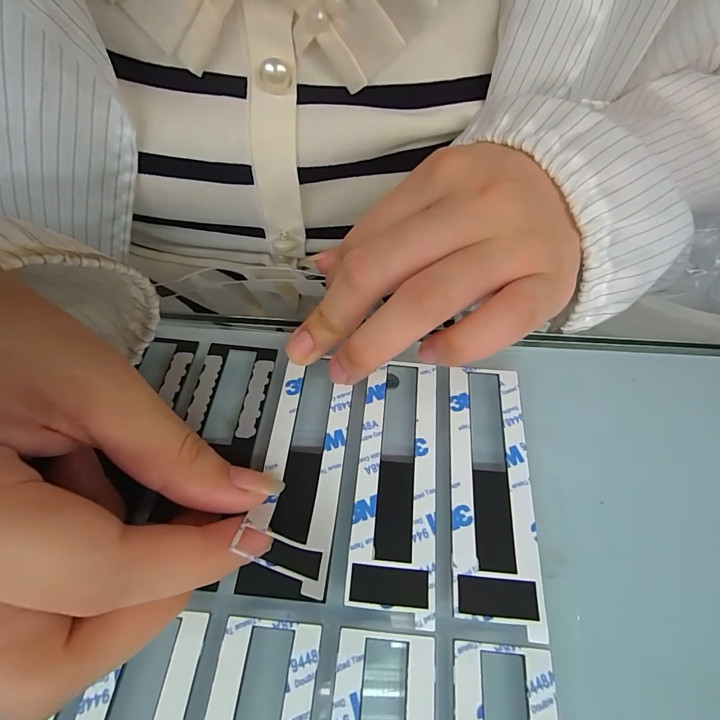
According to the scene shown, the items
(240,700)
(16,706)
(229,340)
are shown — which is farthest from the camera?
(229,340)

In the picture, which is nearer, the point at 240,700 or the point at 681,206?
the point at 240,700

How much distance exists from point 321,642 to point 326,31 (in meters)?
0.22

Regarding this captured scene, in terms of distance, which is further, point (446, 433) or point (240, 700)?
point (446, 433)

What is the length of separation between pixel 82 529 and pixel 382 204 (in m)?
0.13

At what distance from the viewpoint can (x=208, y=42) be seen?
166 millimetres

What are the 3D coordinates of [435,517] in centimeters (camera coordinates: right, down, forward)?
(2.5, 5.3, 12.6)

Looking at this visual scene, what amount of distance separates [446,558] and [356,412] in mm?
58

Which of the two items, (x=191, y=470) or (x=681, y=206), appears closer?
(x=191, y=470)

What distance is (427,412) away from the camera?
0.478 ft

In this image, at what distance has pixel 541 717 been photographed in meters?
0.10

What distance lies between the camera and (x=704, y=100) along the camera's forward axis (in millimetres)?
204

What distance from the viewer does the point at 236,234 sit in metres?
0.22

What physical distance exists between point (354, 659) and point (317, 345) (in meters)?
0.10

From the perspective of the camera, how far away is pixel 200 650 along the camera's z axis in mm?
107

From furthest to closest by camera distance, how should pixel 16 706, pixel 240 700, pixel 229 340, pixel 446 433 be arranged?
pixel 229 340, pixel 446 433, pixel 240 700, pixel 16 706

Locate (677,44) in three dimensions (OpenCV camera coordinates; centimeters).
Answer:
(15.6, -15.4, 18.9)

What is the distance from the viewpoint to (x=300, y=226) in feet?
0.69

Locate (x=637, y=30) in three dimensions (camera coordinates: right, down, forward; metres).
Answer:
(0.134, -0.158, 0.187)

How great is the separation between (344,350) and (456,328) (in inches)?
1.51

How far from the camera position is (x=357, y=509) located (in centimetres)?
12.7

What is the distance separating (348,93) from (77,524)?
0.635 ft

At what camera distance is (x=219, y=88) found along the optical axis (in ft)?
0.58
